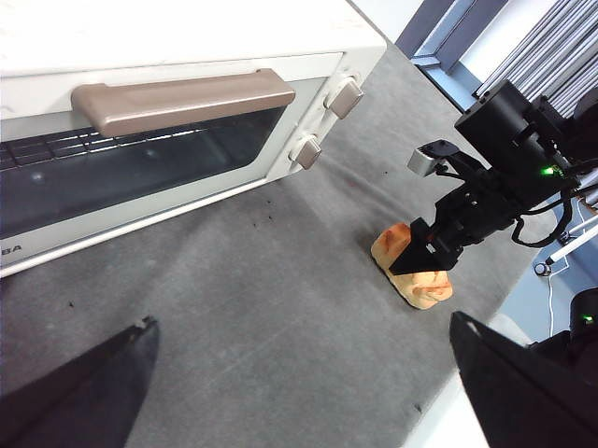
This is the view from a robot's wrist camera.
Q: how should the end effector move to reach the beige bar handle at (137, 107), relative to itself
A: Head 8.2 centimetres to the left, 5.2 centimetres up and 10.6 centimetres forward.
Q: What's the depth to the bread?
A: Somewhere near 47.8 centimetres.
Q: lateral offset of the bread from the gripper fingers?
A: Approximately 13.0 centimetres to the right.
